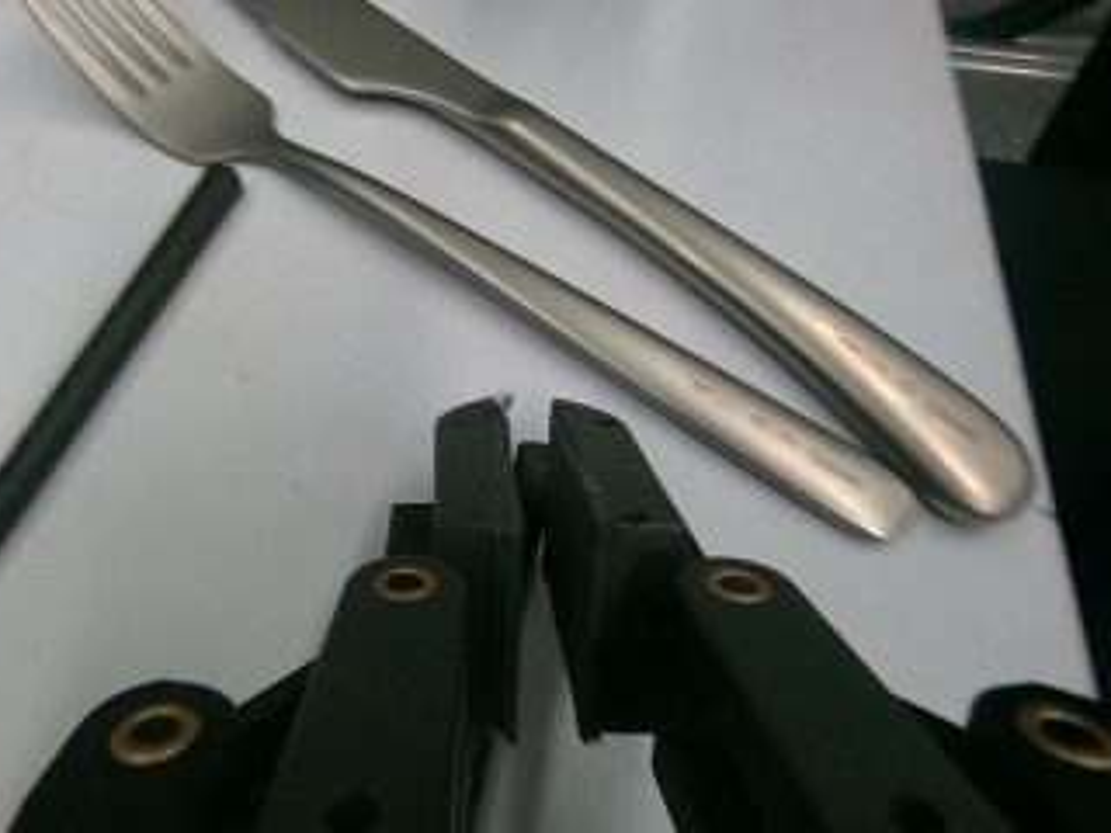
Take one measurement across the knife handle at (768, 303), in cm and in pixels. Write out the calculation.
Physical size ≈ 11.3 cm
Edge pixels: (509, 94), (1020, 506)
Size in the image = √((1020 − 509)² + (506 − 94)²) = 656 px
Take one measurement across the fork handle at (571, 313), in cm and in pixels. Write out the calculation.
Physical size ≈ 12.5 cm
Edge pixels: (301, 145), (905, 522)
Size in the image = √((905 − 301)² + (522 − 145)²) = 712 px
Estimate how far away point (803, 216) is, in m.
0.143
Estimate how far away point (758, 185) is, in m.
0.146
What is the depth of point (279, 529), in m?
0.117
